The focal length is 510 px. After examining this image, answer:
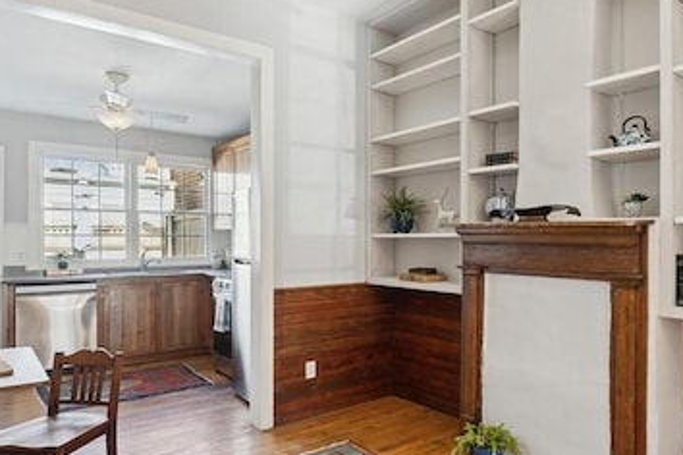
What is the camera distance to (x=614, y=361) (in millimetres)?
2113

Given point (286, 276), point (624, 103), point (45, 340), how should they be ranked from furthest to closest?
point (45, 340), point (286, 276), point (624, 103)

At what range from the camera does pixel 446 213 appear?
11.3 feet

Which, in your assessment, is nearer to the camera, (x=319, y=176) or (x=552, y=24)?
(x=552, y=24)

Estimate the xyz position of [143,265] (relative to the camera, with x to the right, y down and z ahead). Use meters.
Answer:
(-2.25, 0.46, 6.43)

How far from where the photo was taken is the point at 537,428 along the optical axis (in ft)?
8.12

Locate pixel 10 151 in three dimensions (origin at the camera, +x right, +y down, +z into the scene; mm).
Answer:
(-3350, -771, 5972)

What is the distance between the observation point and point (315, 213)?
3.80 meters

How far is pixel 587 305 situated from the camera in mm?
2257

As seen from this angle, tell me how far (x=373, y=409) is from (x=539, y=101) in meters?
2.46

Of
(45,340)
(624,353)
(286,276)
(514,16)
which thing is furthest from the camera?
(45,340)

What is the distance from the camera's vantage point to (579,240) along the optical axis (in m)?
2.25

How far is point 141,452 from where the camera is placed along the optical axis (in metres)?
3.19

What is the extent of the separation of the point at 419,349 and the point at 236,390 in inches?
62.0

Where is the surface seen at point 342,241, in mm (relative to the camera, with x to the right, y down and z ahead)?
(37, 119, 3918)

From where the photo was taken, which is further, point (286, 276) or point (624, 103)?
point (286, 276)

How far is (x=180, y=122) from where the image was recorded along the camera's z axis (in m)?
6.21

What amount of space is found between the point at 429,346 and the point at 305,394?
3.12ft

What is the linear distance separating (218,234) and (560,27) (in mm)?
5195

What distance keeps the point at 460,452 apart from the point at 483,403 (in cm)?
29

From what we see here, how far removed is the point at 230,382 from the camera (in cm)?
465

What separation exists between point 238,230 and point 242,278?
1.43 ft

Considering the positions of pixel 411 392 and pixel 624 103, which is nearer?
pixel 624 103
